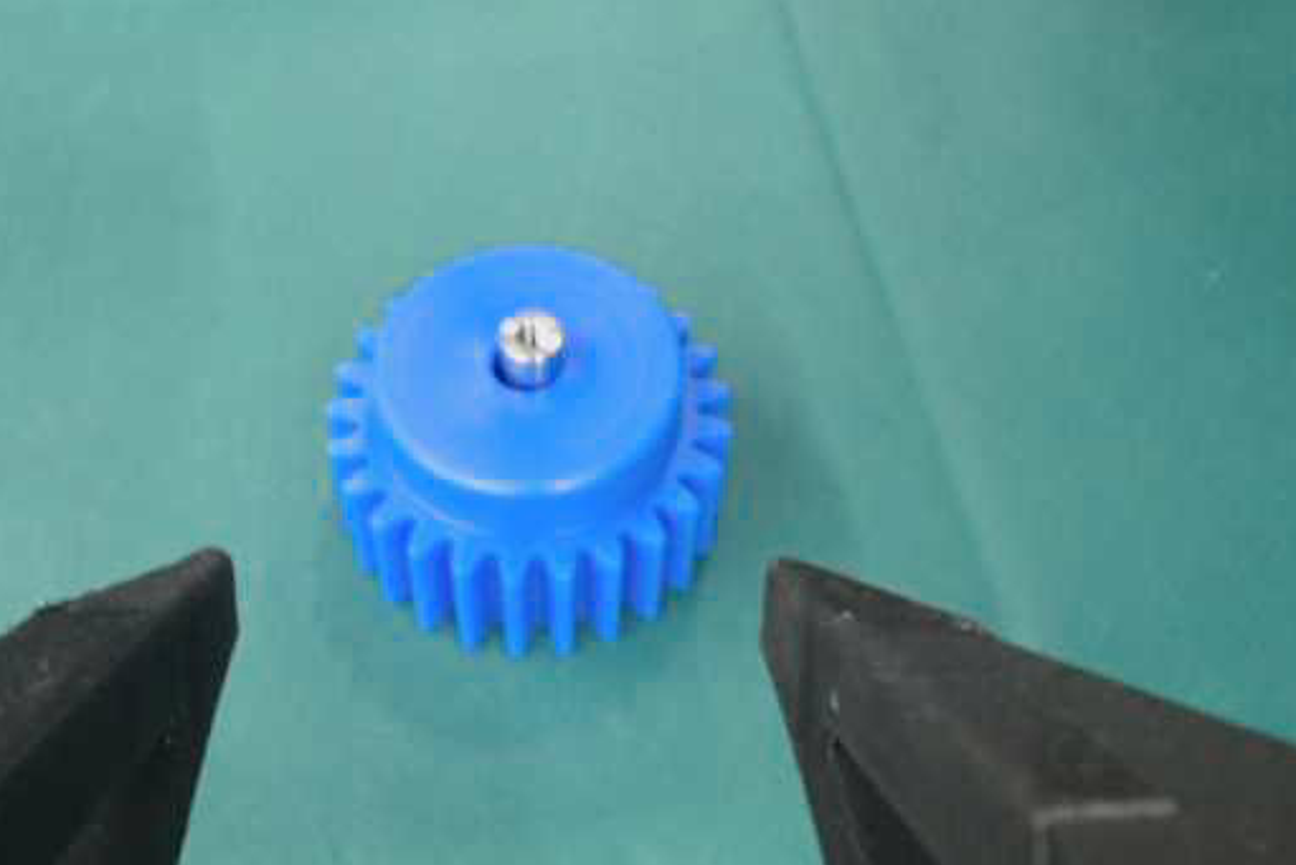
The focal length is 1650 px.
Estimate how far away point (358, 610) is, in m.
0.330
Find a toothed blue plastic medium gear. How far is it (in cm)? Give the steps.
Pixel: (528, 429)
Edge pixels: (528, 247), (528, 645)
Size in the image = 645 - 247 = 398 px
Real size ≈ 7.8 cm
Distance from the camera = focal length · real size / size in the image = 1650 · 7.8 / 398 = 32.3 cm
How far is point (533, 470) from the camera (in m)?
0.296
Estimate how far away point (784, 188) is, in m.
0.388
